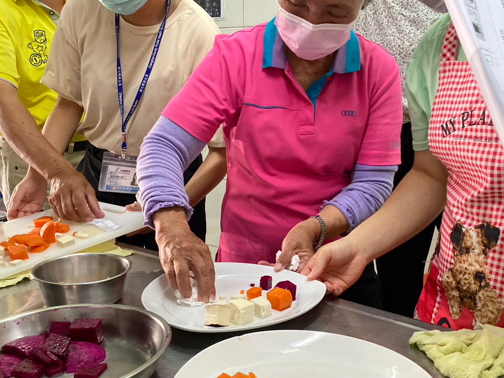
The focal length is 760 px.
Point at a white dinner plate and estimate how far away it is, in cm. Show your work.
Location: (227, 287)
Opposite edges: (143, 303), (325, 289)
Size in the image = sqrt((325 - 143)**2 + (303 - 289)**2) = 183 px
Actual size ~ 22.5 cm
Distance from the camera = focal length * actual size / size in the image = 760 * 22.5 / 183 = 93.4 cm
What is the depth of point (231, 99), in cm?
109.1
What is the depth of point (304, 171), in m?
1.114
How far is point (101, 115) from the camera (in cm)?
133.3
